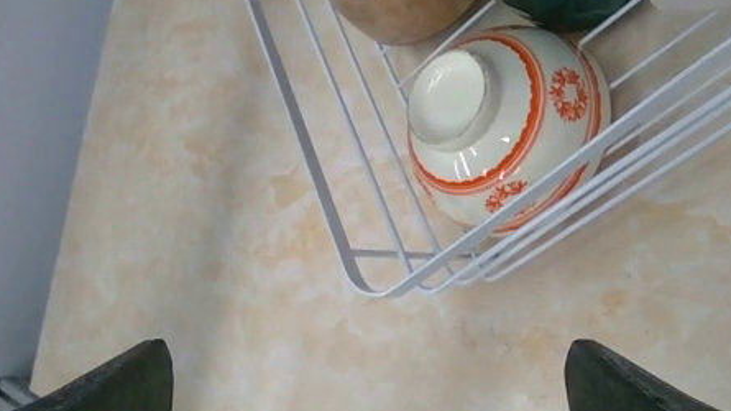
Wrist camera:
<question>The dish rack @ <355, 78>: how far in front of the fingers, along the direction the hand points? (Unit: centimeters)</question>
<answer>33.8 centimeters</answer>
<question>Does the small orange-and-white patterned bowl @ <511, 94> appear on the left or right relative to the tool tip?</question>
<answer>Right</answer>
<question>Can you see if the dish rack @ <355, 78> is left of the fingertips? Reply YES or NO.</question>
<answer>YES</answer>
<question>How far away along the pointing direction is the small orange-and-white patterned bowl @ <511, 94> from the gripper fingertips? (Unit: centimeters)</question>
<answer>19.1 centimeters</answer>
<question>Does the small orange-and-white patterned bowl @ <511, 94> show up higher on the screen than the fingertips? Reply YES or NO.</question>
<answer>YES</answer>
